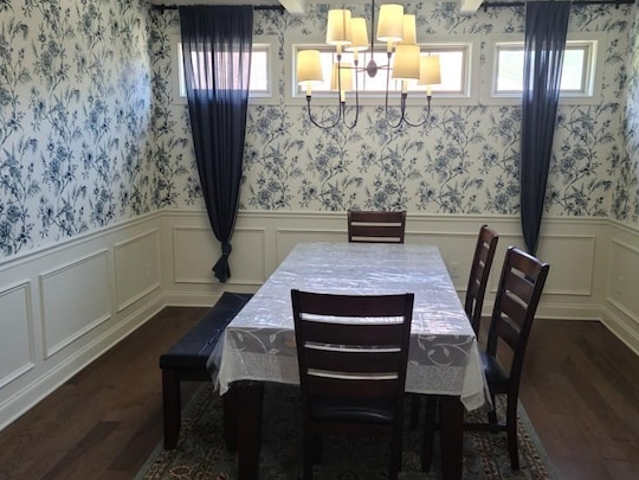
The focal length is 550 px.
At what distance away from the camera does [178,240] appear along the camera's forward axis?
472cm

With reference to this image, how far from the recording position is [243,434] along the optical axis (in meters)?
2.22

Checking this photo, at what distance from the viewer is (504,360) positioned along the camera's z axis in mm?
3579

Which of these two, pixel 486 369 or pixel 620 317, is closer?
pixel 486 369

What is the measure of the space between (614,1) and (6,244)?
4.33m

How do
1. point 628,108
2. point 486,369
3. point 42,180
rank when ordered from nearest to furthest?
1. point 486,369
2. point 42,180
3. point 628,108

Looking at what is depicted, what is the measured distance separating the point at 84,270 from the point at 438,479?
2.47 metres

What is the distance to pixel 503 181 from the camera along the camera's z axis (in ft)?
14.2

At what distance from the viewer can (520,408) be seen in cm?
296

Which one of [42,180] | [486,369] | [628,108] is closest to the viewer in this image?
[486,369]

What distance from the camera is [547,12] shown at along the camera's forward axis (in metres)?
4.00

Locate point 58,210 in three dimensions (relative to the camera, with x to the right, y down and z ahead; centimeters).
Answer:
(-151, -17, 324)

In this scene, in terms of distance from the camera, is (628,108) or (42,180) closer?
(42,180)

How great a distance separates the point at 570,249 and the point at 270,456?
304 cm

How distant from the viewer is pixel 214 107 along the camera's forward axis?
4.38 meters

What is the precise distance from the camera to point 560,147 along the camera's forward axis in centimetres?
424

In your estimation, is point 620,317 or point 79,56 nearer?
point 79,56

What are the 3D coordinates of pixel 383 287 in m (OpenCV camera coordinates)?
(0.31, 0.23, 2.61)

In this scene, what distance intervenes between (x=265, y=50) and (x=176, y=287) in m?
2.13

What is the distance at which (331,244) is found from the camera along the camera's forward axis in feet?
11.8

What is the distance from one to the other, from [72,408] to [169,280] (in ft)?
6.03

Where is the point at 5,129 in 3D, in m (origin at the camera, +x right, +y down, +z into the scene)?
(-1.54, -0.54, 2.74)

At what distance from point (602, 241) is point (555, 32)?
1664 millimetres
